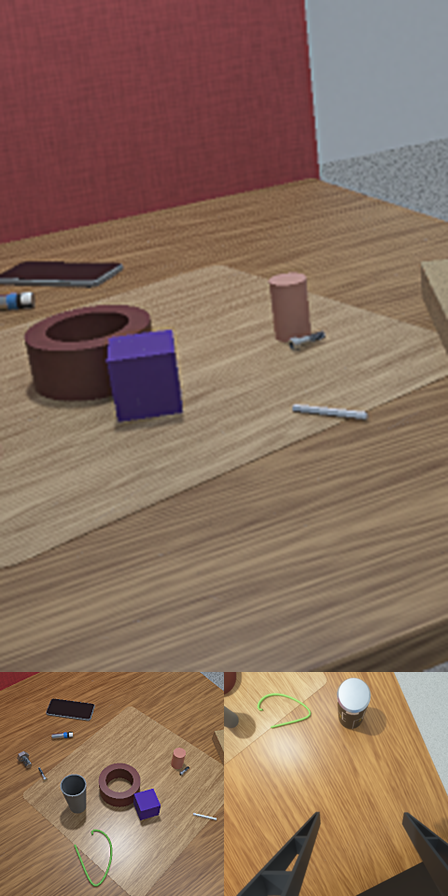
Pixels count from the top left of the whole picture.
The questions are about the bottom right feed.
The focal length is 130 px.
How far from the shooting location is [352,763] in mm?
400

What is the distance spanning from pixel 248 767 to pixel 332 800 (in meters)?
0.267

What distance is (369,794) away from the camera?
0.404 meters

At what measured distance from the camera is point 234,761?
1.373 ft

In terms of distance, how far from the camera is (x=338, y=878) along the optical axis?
1.401 feet

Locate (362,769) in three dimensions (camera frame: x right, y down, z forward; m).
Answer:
(0.085, -0.044, 0.400)

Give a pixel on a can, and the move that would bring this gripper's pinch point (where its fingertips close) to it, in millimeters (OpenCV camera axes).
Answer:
(352,702), offset (16, -204, 177)

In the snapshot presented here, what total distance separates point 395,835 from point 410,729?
1.103ft

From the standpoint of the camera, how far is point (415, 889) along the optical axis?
0.344 m

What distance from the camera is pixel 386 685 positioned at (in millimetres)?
379

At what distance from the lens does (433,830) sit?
0.400 m

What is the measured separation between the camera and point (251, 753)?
1.359ft

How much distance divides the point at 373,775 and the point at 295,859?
14.07 inches

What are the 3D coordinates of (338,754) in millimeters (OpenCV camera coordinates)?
(9, -90, 401)

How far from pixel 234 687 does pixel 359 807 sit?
1.634 ft
